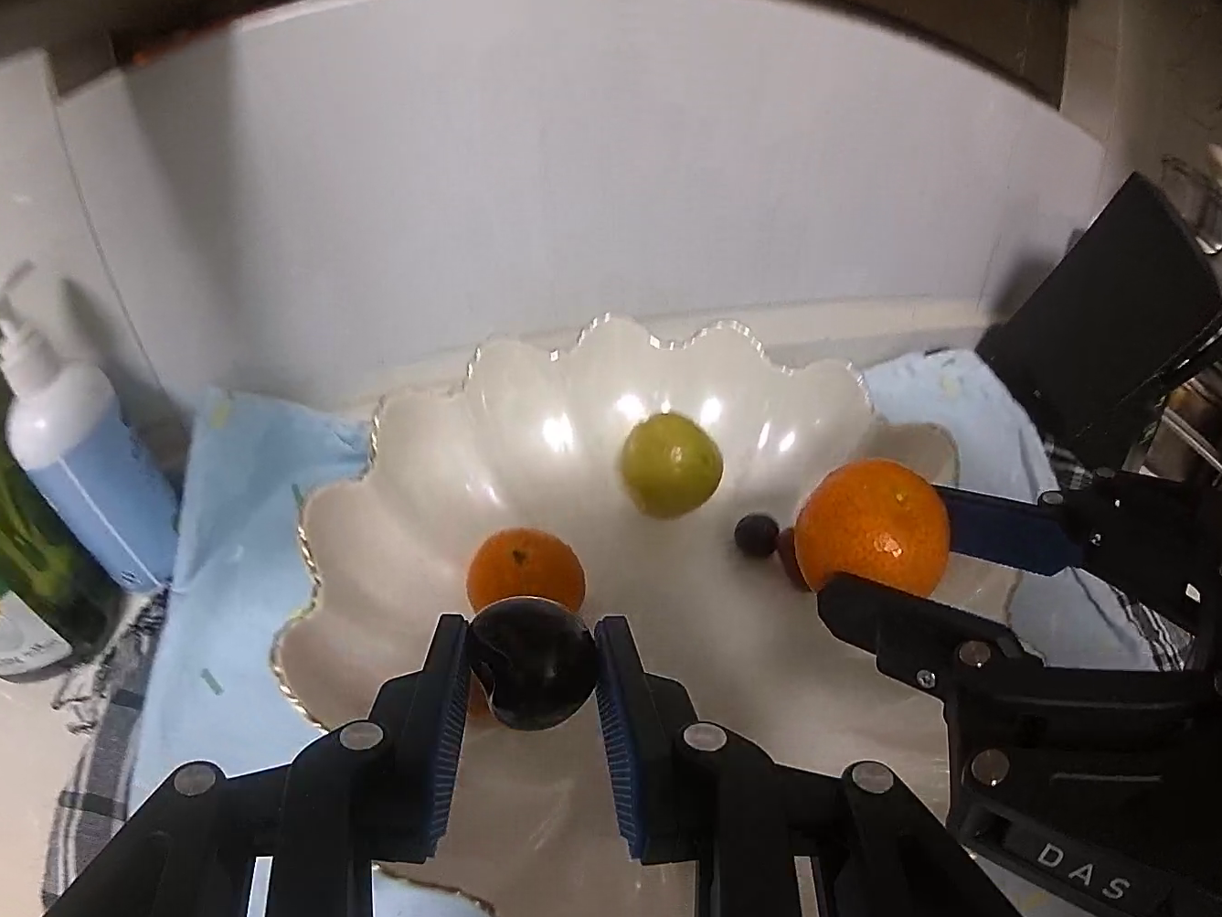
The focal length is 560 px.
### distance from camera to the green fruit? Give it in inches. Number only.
10

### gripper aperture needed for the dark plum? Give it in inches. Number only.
1

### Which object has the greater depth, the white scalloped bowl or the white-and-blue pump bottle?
white scalloped bowl

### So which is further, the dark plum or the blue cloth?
blue cloth

